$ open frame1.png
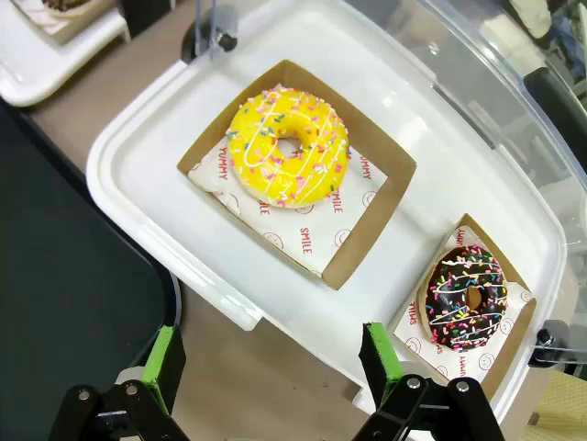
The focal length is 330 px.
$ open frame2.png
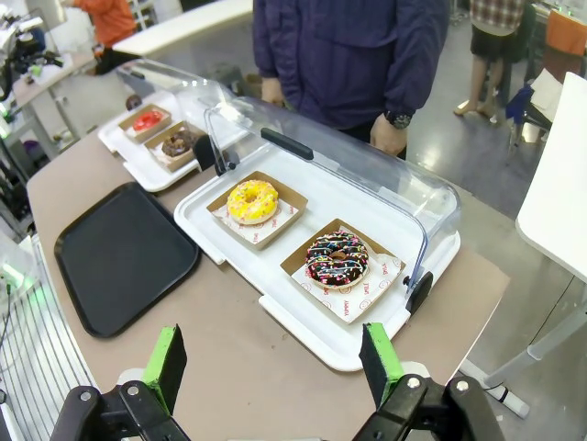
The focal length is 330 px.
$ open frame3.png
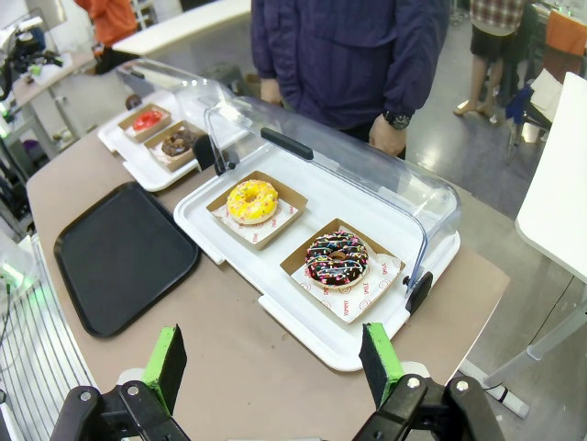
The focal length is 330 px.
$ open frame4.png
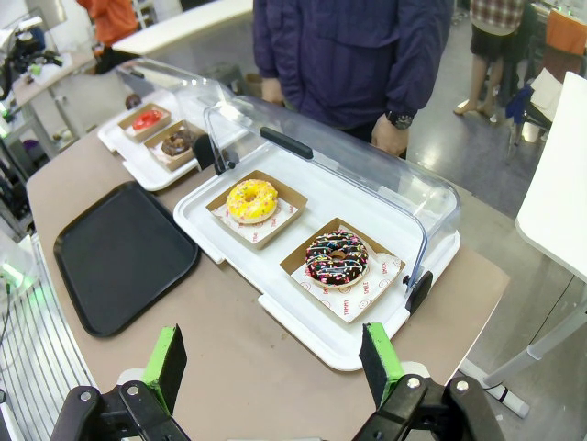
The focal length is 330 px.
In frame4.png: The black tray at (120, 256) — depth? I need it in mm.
Approximately 587 mm
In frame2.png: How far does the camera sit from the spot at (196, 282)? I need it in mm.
Approximately 532 mm
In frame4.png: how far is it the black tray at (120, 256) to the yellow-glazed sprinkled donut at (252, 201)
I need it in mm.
Approximately 285 mm
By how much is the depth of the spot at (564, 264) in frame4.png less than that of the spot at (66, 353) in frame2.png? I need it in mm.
145 mm
